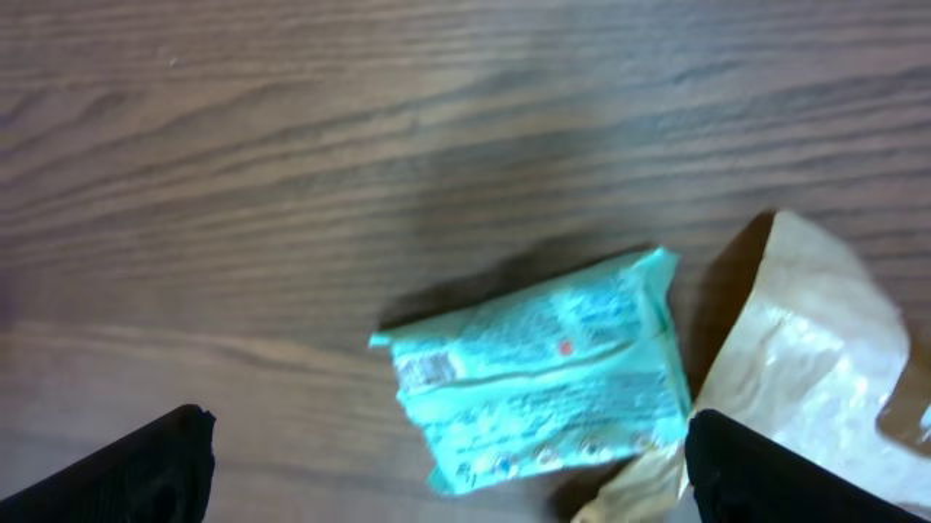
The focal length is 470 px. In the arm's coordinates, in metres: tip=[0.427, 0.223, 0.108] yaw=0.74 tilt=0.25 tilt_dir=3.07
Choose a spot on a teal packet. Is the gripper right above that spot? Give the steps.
Teal packet: at (538, 372)
Spot straight below the gripper: (507, 278)
Offset right in the image ≈ 0.015 m
Offset up in the image ≈ -0.030 m
Image right, in the arm's axes = (cos(yaw), sin(yaw)) = (cos(0.74), sin(0.74)) = (0.738, 0.674)
Image up, in the arm's axes = (-sin(yaw), cos(yaw)) = (-0.674, 0.738)
Move = offset right × image right + offset up × image up = 0.015 × (0.738, 0.674) + (-0.030) × (-0.674, 0.738) = (0.031, -0.012) m
Goal = tip + move = (0.427, 0.223) + (0.031, -0.012) = (0.458, 0.211) m
Distance to move = √(0.031² + (-0.012)²) = 0.033 m
Lined up (within 0.02 m)? 0.033 ≥ 0.02, so no
